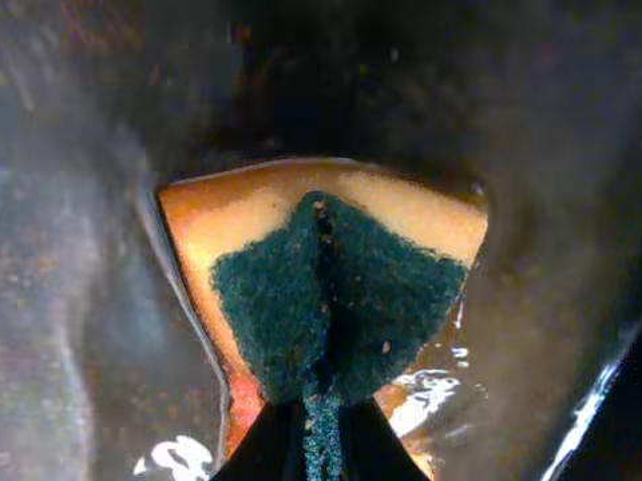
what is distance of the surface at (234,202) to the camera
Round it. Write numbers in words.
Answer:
Nine centimetres.
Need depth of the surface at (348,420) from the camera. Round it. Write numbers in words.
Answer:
Seven centimetres.
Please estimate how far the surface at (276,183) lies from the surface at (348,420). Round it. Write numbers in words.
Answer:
Five centimetres.
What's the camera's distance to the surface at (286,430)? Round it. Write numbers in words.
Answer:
Seven centimetres.
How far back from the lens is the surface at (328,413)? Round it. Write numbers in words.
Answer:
Eight centimetres.
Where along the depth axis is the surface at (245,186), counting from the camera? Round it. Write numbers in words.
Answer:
Nine centimetres.
